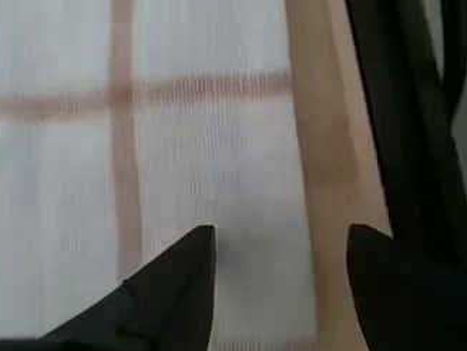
To line the hand up with the cloth @ 39,107, how far left or right, and how far up or down, in cm? Answer in JSON. Positive means right and up.
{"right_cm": -6.7, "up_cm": 2.8}
